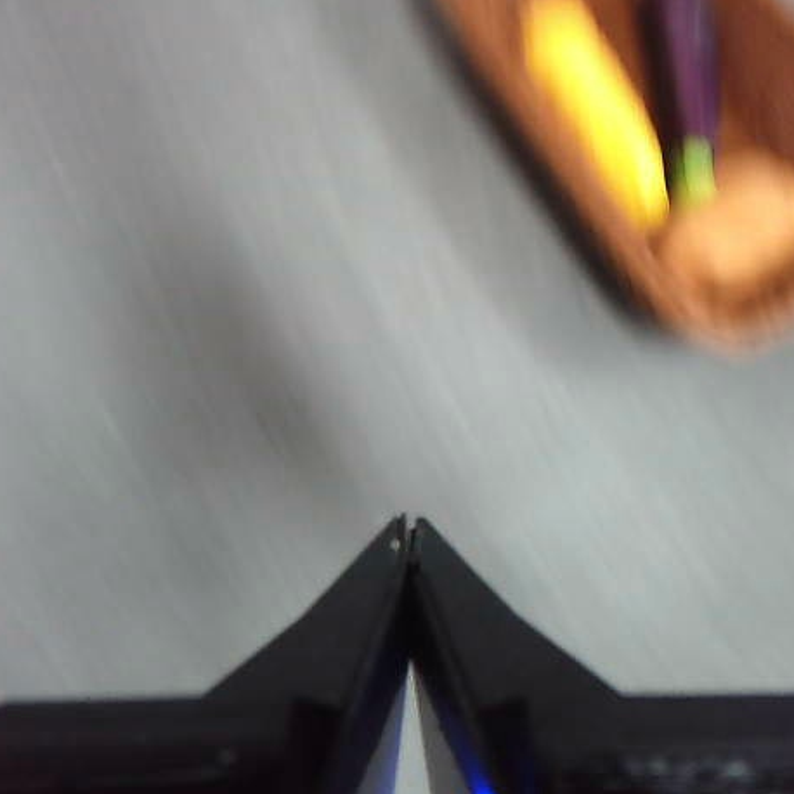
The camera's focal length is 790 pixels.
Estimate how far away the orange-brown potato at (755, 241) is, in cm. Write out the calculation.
True size ≈ 5.9 cm
Opposite edges: (708, 199), (789, 272)
Apparent size = √((789 - 708)² + (272 - 199)²) = 109 px
Distance from the camera = focal length × true size / apparent size = 790 × 5.9 / 109 = 42.8 cm
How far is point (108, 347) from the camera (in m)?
0.398
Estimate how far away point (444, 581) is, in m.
0.105
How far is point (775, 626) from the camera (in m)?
0.382
